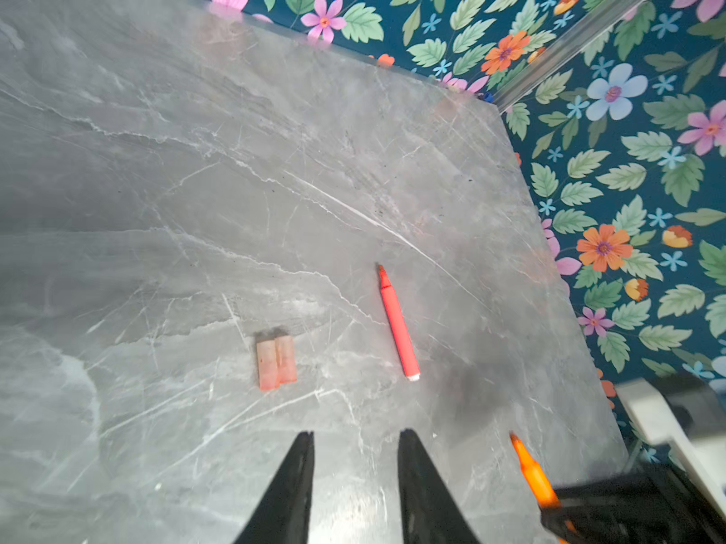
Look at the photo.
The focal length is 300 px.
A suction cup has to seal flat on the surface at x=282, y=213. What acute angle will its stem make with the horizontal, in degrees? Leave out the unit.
90
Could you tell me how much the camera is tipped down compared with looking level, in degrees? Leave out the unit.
51
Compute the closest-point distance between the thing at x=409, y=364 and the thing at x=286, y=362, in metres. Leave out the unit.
0.12
